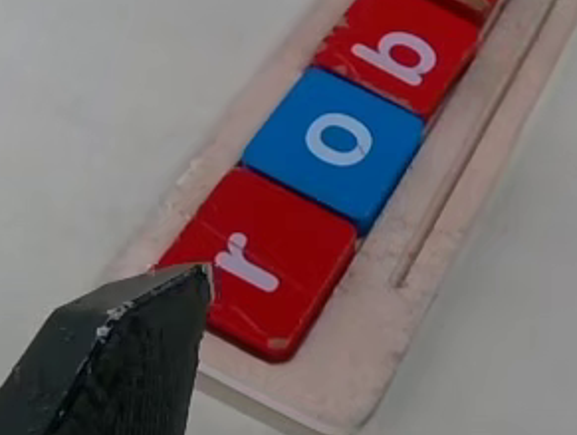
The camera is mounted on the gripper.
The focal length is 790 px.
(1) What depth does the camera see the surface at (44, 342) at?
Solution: Roughly 7.4 centimeters
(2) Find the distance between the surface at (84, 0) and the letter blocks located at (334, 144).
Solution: Roughly 8.0 centimeters
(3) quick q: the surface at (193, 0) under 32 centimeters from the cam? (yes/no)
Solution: Yes
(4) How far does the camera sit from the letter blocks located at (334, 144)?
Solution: Roughly 17.4 centimeters
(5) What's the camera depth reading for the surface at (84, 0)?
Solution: Roughly 20.8 centimeters
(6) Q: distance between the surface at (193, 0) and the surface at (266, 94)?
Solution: Roughly 3.8 centimeters
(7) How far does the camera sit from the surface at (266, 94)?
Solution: Roughly 18.9 centimeters
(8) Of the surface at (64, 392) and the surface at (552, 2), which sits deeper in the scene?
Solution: The surface at (552, 2)
